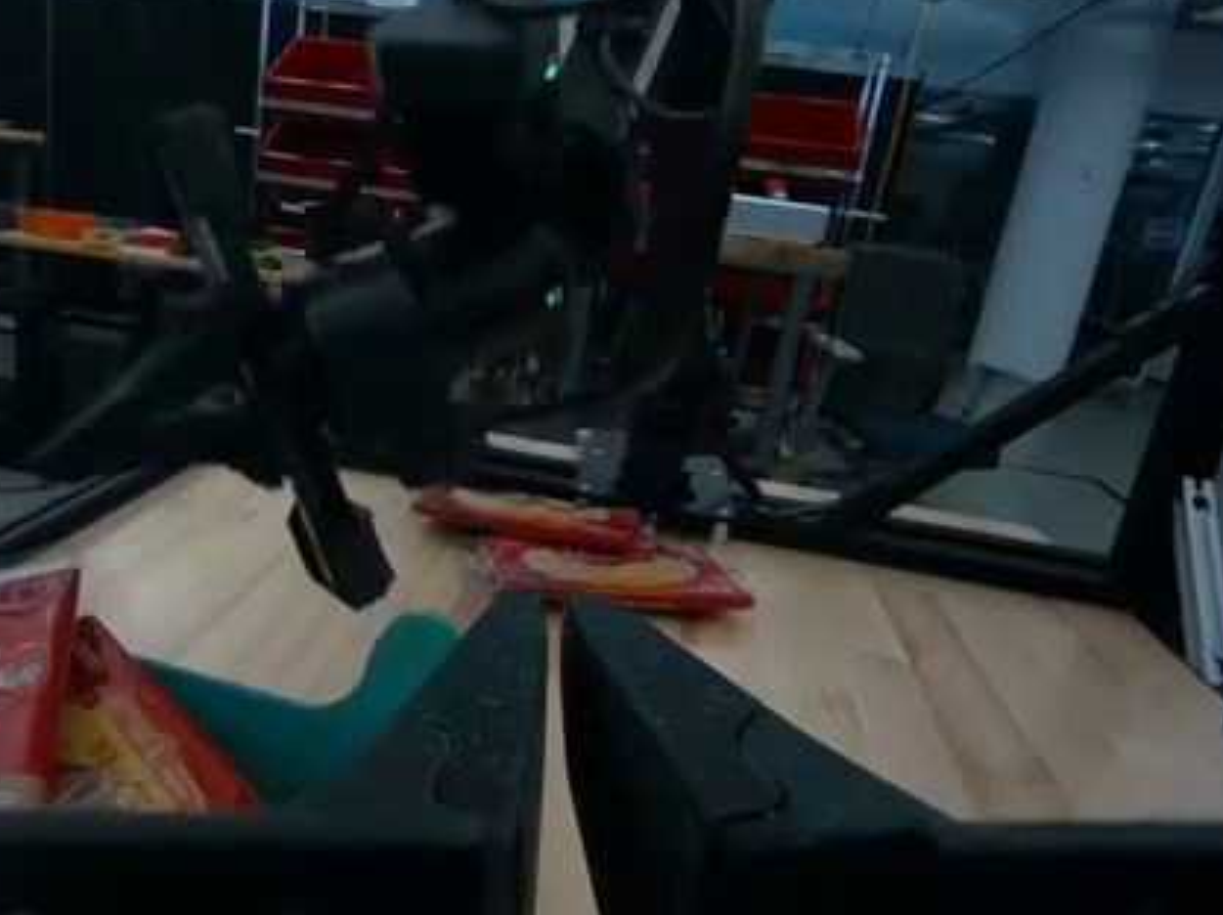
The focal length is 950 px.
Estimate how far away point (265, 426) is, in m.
0.327
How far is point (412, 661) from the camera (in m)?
0.291
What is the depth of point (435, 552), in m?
0.647
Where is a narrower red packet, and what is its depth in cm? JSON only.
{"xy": [655, 579], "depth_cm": 61.0}
